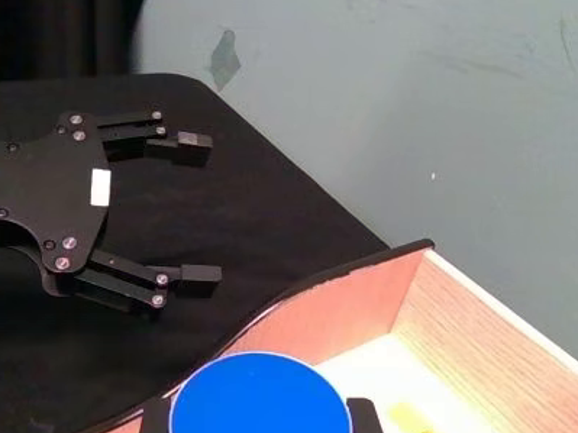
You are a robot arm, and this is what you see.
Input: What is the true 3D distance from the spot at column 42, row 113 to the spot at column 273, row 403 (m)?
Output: 0.539 m.
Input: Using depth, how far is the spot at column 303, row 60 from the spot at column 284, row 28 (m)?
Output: 0.044 m.
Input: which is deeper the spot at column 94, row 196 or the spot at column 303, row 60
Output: The spot at column 303, row 60.
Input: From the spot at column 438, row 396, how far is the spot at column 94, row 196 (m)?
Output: 0.179 m.
